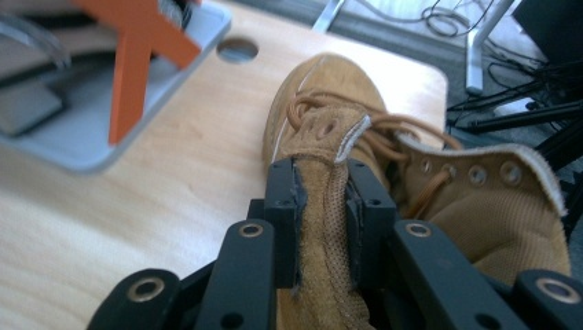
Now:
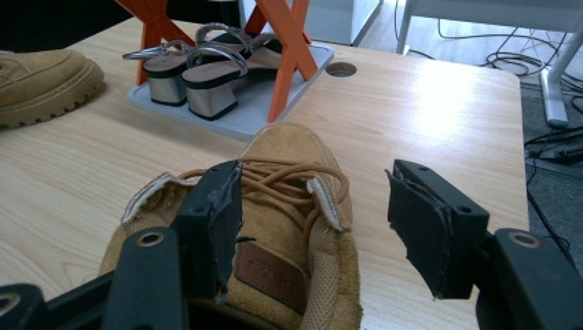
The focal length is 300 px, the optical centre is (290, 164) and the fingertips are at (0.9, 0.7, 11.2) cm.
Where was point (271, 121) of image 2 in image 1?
[115, 142]
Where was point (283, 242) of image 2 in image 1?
out of view
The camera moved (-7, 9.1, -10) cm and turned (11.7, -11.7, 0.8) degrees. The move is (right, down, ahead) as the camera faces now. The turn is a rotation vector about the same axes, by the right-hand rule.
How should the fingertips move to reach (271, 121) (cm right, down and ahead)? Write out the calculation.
Same point in image 1: (115, 142)
Lens distortion: small
With the camera's turn undone = (115, 142) rotated by (-11.7, 11.7, -0.8) degrees = (189, 205)
Disparity in y = 205 - 121 = 84 px
Pixels from centre = 205 - 164 = 41 px
Depth = (focal length * move down - pixels from centre * move ahead) / disparity = (300 * 9.1 - 41 * (-10)) / 84 = (2730 - (-410)) / 84 = 3140 / 84 = 37.4 cm
Right of the camera = (x - centre x) * depth / focal length = (271 - 290) * 37.4 / 300 = -2.4 cm
Down from the camera = (y - centre y) * depth / focal length = (121 - 164) * 37.4 / 300 = -5.4 cm
Offset = (right, down, depth) - fingertips = (-2.4, -5.4, 37.4) - (0.9, 0.7, 11.2) = (-3.3, -6.1, 26.2) cm
Would closing now pinch that exact spot? no
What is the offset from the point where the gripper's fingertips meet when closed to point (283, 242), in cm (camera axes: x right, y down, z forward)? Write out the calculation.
Same point in image 1: out of view, so can't triangulate
Depth: about 17.4 cm
Right of the camera = (x - centre x) * depth / focal length = (283 - 290) * 17.4 / 300 = -0.4 cm
Down from the camera = (y - centre y) * depth / focal length = (242 - 164) * 17.4 / 300 = 4.5 cm
Offset = (right, down, depth) - fingertips = (-0.4, 4.5, 17.4) - (0.9, 0.7, 11.2) = (-1.3, 3.8, 6.2) cm
Would closing now pinch that exact spot? no
